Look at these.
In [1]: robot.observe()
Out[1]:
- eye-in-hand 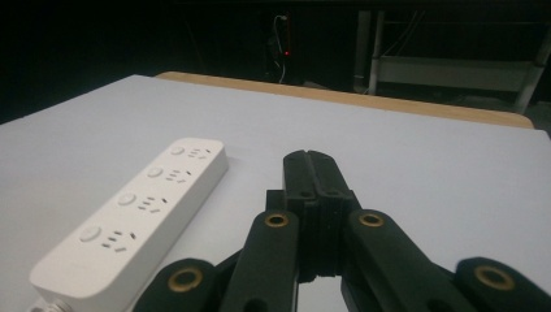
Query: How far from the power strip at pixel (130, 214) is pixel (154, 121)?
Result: 10.4 inches
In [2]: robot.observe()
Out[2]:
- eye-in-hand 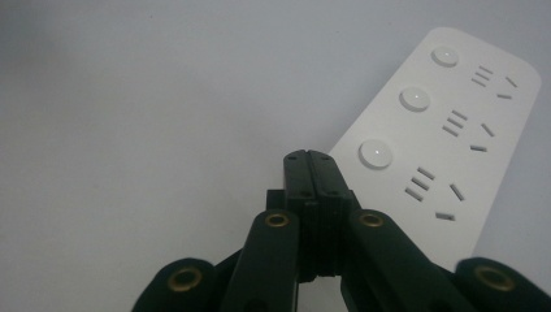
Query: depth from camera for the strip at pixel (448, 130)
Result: 5.5 inches
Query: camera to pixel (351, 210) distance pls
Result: 3.0 inches
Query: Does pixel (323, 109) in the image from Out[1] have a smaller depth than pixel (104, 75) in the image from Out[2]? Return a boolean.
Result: False
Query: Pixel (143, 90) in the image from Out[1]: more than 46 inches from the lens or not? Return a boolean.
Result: False
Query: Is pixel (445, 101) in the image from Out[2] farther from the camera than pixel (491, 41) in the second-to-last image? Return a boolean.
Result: False
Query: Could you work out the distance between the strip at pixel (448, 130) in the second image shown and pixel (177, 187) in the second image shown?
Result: 5.6 inches
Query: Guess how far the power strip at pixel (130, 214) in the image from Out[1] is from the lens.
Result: 9.8 inches
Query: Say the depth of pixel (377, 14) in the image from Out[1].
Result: 63.7 inches
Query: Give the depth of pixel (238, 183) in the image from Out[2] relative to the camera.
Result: 6.0 inches
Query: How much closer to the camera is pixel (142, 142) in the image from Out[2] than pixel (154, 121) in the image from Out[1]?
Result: 12.4 inches
